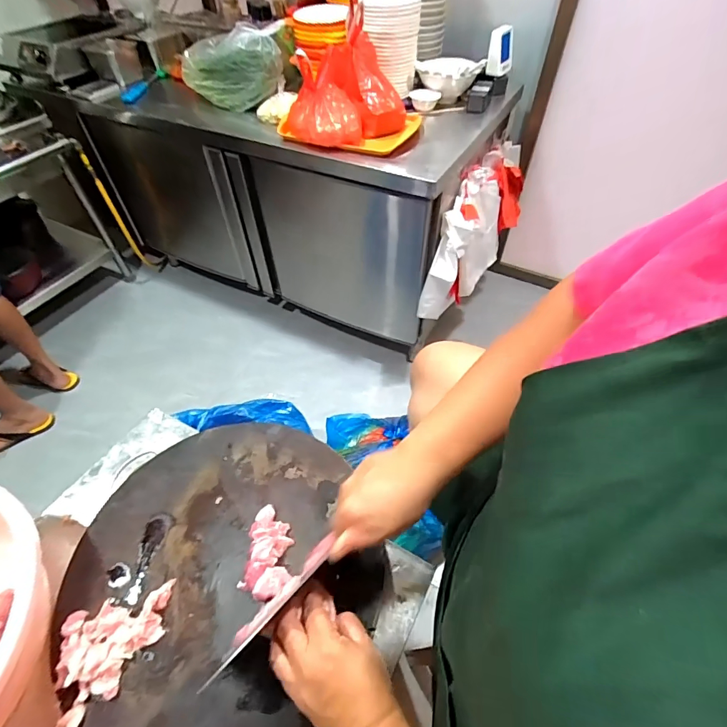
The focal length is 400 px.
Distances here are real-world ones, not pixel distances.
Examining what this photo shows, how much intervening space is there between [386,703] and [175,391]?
1588mm

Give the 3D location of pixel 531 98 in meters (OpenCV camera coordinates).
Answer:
(0.584, -0.923, 1.393)

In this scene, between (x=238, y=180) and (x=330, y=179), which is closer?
(x=330, y=179)

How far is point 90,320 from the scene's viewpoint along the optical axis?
1768 millimetres

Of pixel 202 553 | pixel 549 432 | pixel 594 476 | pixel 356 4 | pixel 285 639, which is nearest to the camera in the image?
pixel 594 476

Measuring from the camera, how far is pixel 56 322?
167.6 cm

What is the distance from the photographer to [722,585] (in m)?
0.14

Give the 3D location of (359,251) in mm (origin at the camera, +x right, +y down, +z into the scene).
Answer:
(-13, -360, 1283)

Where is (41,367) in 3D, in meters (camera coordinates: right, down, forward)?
(-1.182, 0.015, 1.469)

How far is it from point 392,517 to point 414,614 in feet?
0.56

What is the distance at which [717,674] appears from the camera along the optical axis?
12.3cm

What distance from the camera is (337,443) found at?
112.4 cm

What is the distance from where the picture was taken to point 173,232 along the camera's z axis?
6.036 feet

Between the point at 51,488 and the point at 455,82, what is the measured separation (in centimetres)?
189.7

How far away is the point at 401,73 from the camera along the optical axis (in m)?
1.18

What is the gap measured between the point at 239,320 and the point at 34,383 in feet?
2.63

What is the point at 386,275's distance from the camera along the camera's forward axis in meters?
1.31

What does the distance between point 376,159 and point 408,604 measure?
3.230ft

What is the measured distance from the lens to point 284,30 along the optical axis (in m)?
1.23

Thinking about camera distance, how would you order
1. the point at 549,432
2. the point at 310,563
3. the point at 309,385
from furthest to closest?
1. the point at 309,385
2. the point at 310,563
3. the point at 549,432

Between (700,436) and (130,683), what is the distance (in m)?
0.50

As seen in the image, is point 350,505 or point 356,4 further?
point 356,4
